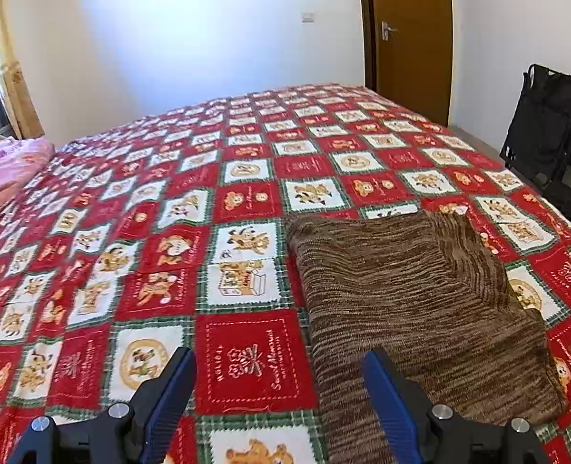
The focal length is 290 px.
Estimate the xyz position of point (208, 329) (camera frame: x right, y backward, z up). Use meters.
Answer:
(-0.070, -0.250, -0.087)

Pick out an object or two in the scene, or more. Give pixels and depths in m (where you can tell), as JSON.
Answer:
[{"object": "red patchwork bedspread", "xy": [95, 242], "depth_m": 0.412}, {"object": "pink pillow", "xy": [2, 173]}]

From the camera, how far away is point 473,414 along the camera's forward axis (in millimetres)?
146

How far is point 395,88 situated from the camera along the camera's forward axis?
2127 millimetres

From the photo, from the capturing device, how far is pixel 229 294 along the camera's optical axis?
0.283m

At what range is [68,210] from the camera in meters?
0.514

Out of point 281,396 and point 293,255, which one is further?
point 293,255

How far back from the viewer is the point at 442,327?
0.657 feet

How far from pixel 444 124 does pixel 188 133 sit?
2.527 metres

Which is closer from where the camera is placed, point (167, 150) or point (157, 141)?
point (167, 150)

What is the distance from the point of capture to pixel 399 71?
2.038 meters

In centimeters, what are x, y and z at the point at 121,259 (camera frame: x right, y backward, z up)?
(-22.0, -34.9, -3.1)

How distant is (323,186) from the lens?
446mm

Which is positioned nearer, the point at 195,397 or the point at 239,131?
the point at 195,397

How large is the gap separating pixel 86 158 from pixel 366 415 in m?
1.106

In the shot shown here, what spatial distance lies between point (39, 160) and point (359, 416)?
4.881 feet

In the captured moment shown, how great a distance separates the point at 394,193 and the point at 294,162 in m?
0.190

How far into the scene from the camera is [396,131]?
2.099 feet
